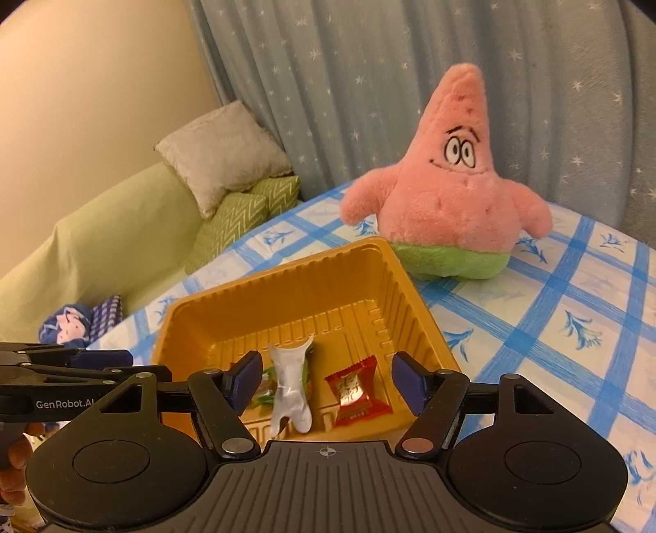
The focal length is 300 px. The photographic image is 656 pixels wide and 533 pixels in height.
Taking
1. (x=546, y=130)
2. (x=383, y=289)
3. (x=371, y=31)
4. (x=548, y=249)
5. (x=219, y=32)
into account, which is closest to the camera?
(x=383, y=289)

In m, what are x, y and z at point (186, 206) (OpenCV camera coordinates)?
(-0.582, -0.318, 1.146)

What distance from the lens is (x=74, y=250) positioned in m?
0.916

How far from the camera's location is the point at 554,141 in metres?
0.394

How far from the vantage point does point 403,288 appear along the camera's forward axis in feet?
0.890

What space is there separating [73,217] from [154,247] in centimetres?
41.2

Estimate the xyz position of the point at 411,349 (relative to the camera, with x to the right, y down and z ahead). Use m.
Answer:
(0.072, 0.057, 0.257)

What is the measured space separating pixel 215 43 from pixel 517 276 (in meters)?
1.499

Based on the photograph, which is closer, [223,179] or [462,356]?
[462,356]

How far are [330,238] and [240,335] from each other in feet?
0.721

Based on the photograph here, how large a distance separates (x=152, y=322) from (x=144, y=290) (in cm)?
89.4

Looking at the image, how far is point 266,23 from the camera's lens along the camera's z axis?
76.6 centimetres

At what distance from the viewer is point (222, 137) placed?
1.082m

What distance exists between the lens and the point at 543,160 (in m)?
0.452

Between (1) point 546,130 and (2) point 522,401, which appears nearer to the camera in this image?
(2) point 522,401

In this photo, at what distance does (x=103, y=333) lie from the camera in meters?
0.818

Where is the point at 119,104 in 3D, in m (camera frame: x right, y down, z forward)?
(-0.973, -0.838, 1.001)

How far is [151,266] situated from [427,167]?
1.216 metres

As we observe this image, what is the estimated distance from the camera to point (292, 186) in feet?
3.305

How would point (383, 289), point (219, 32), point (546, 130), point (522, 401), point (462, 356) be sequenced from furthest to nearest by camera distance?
point (219, 32) → point (546, 130) → point (383, 289) → point (462, 356) → point (522, 401)

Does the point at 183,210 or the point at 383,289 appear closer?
the point at 383,289

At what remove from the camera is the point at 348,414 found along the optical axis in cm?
23.0

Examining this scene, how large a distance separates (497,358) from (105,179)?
5.117 feet
